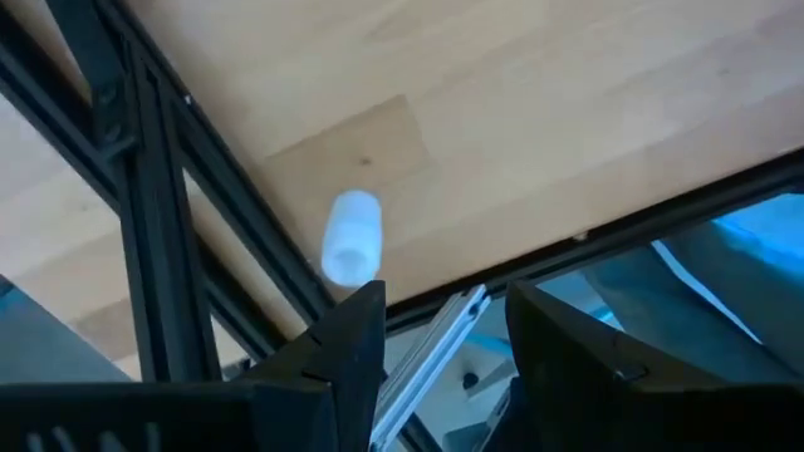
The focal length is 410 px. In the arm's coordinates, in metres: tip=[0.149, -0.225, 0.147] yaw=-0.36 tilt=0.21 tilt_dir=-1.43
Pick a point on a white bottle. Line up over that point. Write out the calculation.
White bottle: pixel (353, 236)
Going straight down, the gripper lands at: (395, 127)
Gap right in the image ≈ -0.028 m
Gap up in the image ≈ -0.045 m
Image right, in the arm's axes = (cos(yaw), sin(yaw)) = (cos(-0.36), sin(-0.36)) = (0.936, -0.352)
Image up, in the arm's axes = (-sin(yaw), cos(yaw)) = (0.352, 0.936)
Move = gap right × image right + gap up × image up = -0.028 × (0.936, -0.352) + (-0.045) × (0.352, 0.936) = (-0.042, -0.032) m
Target = tip + move = (0.149, -0.225) + (-0.042, -0.032) = (0.107, -0.257) m
Length of the move = √((-0.042)² + (-0.032)²) = 0.053 m
Already lined up (within 0.02 m)? 0.053 ≥ 0.02, so no
